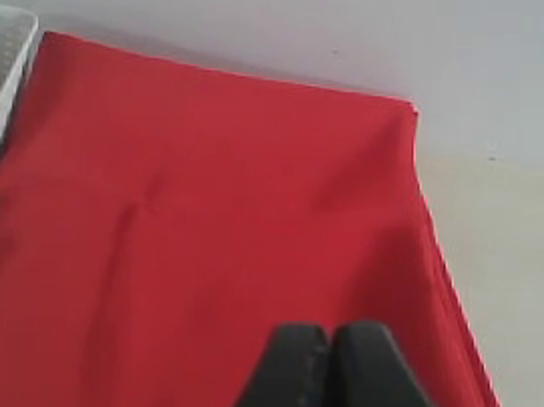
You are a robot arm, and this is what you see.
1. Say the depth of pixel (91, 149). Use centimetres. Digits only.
68.6
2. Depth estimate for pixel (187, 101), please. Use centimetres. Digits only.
72.4
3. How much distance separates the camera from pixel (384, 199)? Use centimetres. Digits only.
71.2
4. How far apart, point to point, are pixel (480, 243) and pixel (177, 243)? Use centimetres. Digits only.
22.3
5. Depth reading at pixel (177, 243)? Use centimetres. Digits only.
65.8
